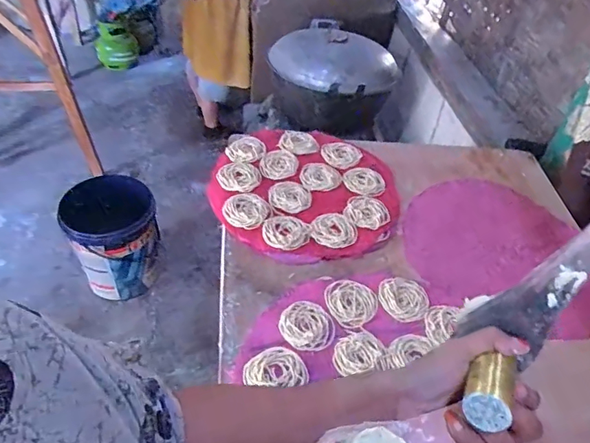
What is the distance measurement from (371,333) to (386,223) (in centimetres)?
22.5

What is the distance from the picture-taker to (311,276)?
0.72 m

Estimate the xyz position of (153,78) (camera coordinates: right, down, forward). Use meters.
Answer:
(-0.779, -0.783, 2.612)

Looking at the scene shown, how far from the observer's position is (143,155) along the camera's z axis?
224.7 cm

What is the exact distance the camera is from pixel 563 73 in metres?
1.21

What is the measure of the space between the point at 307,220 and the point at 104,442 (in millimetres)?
570

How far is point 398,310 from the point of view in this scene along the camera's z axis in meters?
0.69

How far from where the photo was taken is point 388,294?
704mm

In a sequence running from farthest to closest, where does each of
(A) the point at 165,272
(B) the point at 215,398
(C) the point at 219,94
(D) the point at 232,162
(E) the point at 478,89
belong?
(C) the point at 219,94
(A) the point at 165,272
(E) the point at 478,89
(D) the point at 232,162
(B) the point at 215,398

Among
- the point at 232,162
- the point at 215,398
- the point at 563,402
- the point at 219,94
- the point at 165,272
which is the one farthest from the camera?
the point at 219,94

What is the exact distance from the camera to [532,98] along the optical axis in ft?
4.35

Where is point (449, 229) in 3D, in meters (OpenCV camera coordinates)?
(0.275, 0.014, 0.849)

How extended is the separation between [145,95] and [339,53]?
138.9 centimetres

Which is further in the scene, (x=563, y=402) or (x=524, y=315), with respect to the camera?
(x=563, y=402)

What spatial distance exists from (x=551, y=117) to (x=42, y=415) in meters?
1.40

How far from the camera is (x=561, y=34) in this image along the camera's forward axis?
1.17 meters

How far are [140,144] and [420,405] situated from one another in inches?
87.43

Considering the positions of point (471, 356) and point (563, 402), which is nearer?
point (471, 356)

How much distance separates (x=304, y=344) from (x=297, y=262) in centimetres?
15.0

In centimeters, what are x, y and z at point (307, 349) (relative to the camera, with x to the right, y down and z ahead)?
(1.6, 17.0, 62.9)

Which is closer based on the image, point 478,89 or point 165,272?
point 478,89

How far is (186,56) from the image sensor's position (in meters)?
2.53

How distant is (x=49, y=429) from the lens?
235mm
